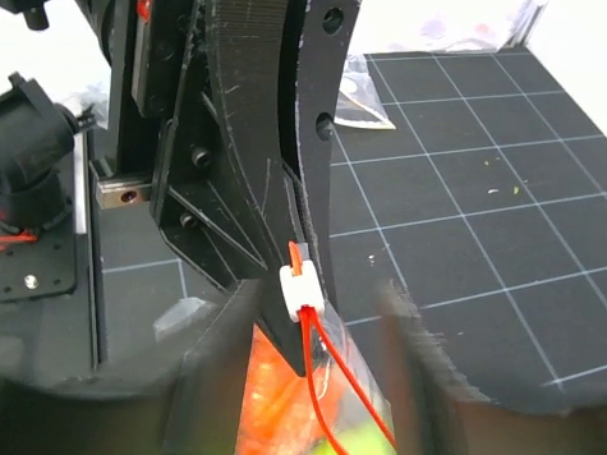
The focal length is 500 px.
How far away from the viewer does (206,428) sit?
82mm

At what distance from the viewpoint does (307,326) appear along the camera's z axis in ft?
0.503

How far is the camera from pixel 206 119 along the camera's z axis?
163 millimetres

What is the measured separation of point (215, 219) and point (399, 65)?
2.148ft

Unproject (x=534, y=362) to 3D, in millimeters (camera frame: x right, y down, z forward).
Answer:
(225, 131, 473)

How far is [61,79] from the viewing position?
516 mm

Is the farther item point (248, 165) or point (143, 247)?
point (143, 247)

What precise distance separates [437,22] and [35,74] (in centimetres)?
55.3

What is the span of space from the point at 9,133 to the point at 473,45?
0.673 meters

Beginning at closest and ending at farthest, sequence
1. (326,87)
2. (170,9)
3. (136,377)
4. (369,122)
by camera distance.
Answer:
(136,377) < (170,9) < (326,87) < (369,122)

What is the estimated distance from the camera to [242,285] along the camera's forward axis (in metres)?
0.135

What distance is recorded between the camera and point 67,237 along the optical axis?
48.9 cm

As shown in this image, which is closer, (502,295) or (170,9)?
(170,9)

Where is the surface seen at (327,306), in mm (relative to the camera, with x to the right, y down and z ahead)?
(8, 26, 163)

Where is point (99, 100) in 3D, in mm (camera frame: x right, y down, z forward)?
(-218, -136, 543)

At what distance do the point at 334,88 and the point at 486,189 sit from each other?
49.9 centimetres

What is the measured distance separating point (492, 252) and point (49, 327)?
45.0 centimetres

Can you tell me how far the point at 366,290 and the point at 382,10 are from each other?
0.453 meters

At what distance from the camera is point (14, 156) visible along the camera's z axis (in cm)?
39.6

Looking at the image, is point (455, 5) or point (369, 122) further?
point (455, 5)

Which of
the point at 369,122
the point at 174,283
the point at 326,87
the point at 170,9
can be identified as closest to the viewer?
the point at 170,9

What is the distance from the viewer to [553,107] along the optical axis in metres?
0.738

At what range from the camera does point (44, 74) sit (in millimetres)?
505
